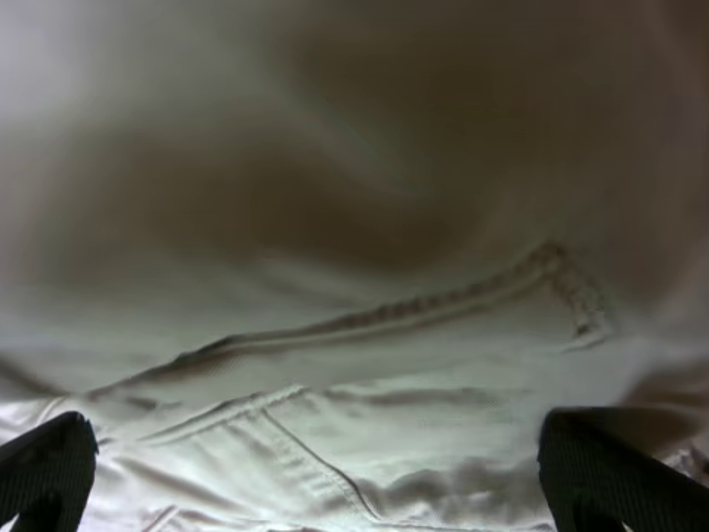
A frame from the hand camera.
Between the spot at pixel (628, 48) and the spot at pixel (476, 427), which is further from where the shot was taken? Answer in a sentence.
Between the spot at pixel (628, 48) and the spot at pixel (476, 427), the one that lies farther from the camera is the spot at pixel (476, 427).
Along the viewing direction, how far away is the spot at pixel (545, 452) (inches)? A rough figure will do. Answer in a sentence.
The estimated depth of the spot at pixel (545, 452) from the camera is 4 in.
From the camera, how far is the spot at pixel (296, 318) (inches)? A rough figure will do. Answer in a sentence.
From the viewpoint of this photo, the spot at pixel (296, 318) is 4 in away.
